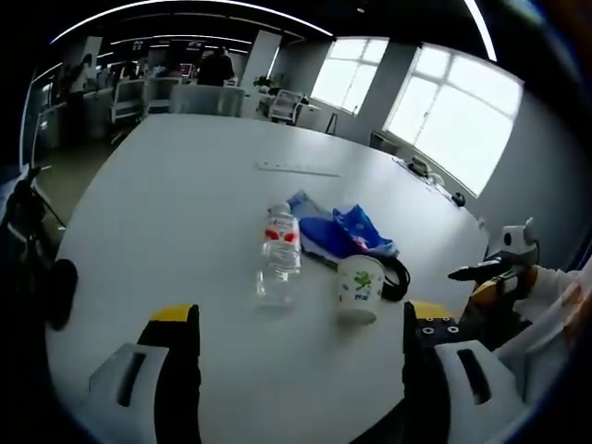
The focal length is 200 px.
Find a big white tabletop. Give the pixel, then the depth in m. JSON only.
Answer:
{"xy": [166, 213], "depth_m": 0.277}

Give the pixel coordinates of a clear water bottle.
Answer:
(279, 264)

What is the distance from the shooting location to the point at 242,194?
38.9 cm

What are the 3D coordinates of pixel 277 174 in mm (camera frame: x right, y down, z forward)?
(-65, -121, 507)

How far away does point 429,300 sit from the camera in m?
0.317

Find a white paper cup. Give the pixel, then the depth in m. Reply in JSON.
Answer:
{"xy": [357, 290], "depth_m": 0.224}

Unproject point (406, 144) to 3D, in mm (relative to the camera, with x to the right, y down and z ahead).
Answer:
(1475, -1058, 2325)

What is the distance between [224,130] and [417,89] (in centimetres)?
287.3

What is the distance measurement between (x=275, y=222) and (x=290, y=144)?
58.7cm

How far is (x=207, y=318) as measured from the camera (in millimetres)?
184

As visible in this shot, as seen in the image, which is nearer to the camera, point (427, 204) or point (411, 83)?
point (427, 204)

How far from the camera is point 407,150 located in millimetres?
2329

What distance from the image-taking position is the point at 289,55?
173.61 inches

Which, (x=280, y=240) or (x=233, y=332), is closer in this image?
(x=233, y=332)

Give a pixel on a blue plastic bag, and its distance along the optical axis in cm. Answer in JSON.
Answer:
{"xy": [339, 234], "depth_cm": 36.2}

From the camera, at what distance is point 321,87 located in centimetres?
370.7

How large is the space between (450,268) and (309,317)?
47.6 centimetres

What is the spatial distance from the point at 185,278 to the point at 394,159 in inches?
66.02

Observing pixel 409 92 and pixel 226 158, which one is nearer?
pixel 226 158

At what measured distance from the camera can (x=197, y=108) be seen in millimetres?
814

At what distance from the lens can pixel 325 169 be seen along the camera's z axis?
0.652m
